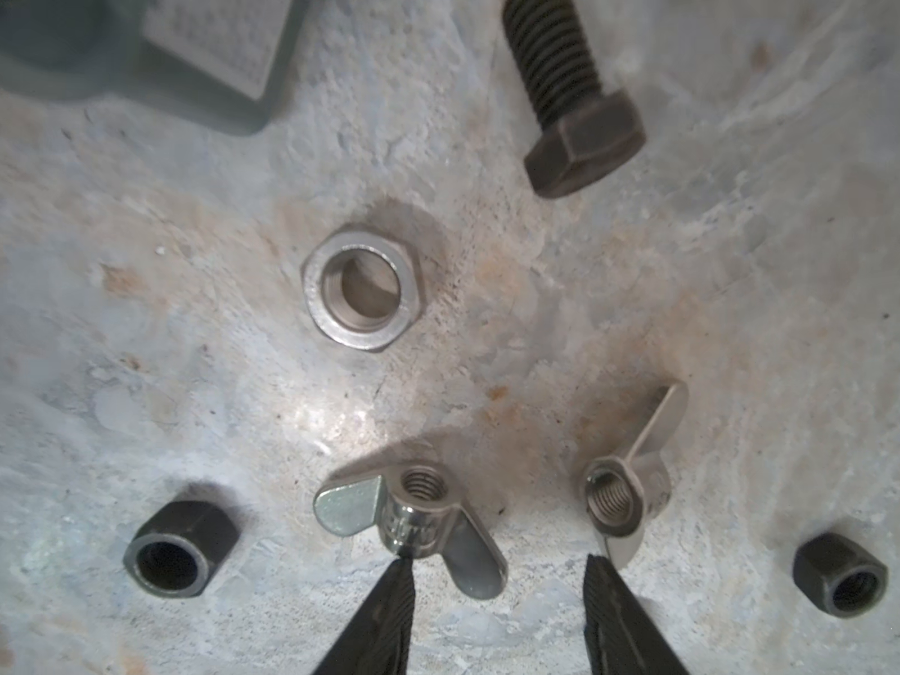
[request] To set a block down between the silver nut at 360,273 and the black hex nut at 840,575 in the image, which side of the black hex nut at 840,575 should it go on, right or left?
[reply] left
[request] Would choosing the black screw at 593,130 be an error if the request was for whichever of the black screw at 593,130 and the silver nut at 360,273 is further left in the image?
[reply] yes
[request] If the black screw at 593,130 and the black hex nut at 840,575 were packed into a tray keeping their left-to-right order from the photo, which end would the black screw at 593,130 go in, right or left?
[reply] left
